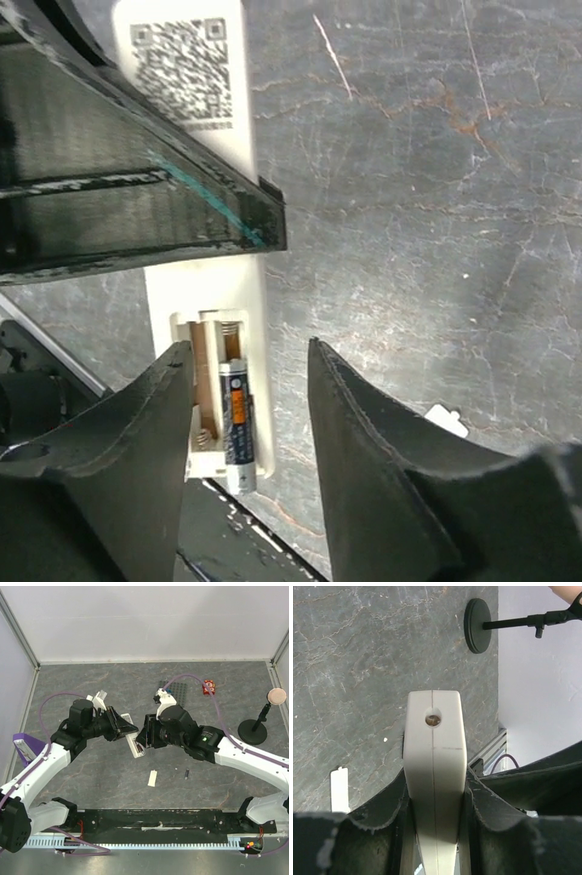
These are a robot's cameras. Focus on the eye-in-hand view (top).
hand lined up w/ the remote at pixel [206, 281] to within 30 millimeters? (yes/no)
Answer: yes
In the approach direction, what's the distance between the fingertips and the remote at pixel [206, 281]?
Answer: 2.1 centimeters forward.
